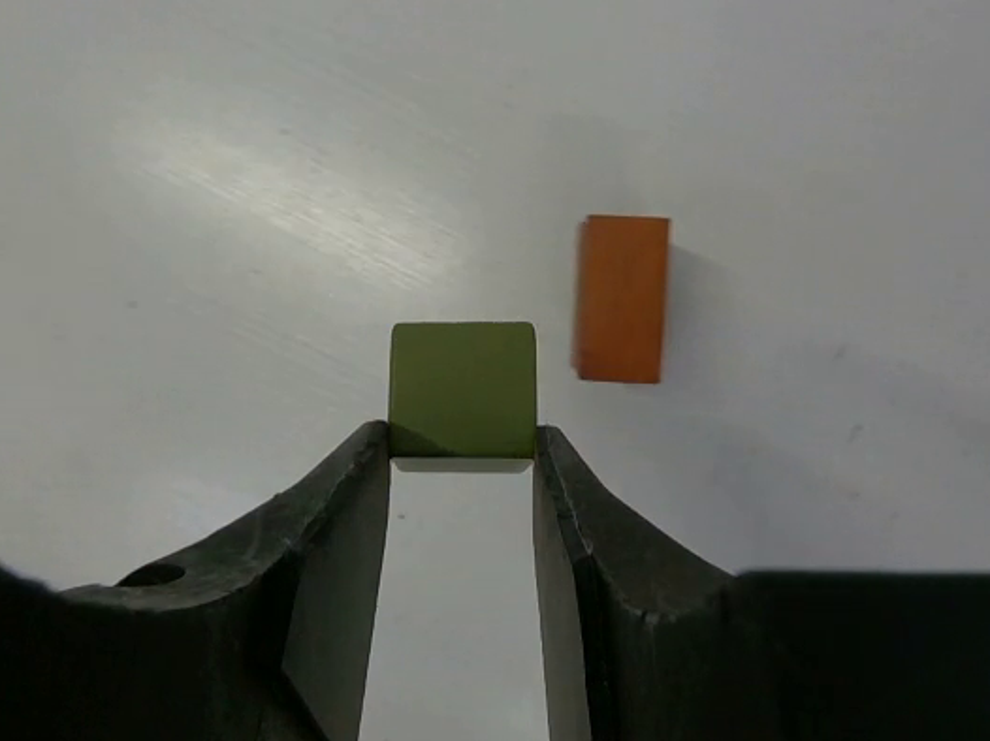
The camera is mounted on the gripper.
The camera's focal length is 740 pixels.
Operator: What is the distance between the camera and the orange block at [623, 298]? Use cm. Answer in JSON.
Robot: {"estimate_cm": 26.7}
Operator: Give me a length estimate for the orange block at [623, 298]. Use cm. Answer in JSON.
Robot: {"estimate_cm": 6.0}
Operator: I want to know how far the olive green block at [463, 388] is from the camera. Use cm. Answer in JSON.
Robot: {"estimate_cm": 15.1}
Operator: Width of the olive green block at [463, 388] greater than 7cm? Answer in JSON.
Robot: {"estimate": false}
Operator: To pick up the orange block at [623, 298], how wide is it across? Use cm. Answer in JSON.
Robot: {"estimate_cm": 3.2}
